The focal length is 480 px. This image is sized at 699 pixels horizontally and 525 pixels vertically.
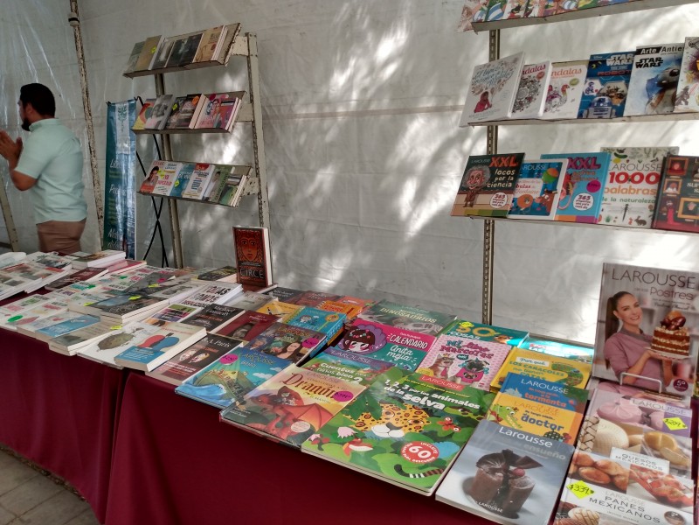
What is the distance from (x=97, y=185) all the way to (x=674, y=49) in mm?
4056

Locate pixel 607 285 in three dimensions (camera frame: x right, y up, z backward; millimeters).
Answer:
(662, -59, -1235)

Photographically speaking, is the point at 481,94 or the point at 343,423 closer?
the point at 343,423

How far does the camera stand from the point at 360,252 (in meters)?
2.77

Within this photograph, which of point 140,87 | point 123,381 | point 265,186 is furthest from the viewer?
point 140,87

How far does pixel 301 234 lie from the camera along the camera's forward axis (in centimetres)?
300

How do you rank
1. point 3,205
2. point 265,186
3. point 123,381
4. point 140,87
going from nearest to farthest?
point 123,381 → point 265,186 → point 140,87 → point 3,205

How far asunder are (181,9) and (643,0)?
2788 mm

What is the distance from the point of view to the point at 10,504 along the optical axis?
2062mm

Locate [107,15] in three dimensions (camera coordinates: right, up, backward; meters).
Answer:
(-1.76, 1.80, -3.52)

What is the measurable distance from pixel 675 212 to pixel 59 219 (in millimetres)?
3384

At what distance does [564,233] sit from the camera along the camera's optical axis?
2141 mm

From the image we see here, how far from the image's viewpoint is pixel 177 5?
315 cm

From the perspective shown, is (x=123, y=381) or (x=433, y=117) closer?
(x=123, y=381)

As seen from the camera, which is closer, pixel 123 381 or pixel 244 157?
pixel 123 381

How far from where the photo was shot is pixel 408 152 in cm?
248

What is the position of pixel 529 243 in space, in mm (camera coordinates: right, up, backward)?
(837, 87, -2236)

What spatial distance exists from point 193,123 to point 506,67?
186 cm

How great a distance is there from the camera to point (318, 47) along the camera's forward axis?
2662mm

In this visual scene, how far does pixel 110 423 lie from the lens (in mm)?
1544

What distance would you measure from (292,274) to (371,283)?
1.95 ft

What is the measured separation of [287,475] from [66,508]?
1438 mm

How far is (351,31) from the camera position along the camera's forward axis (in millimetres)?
2531
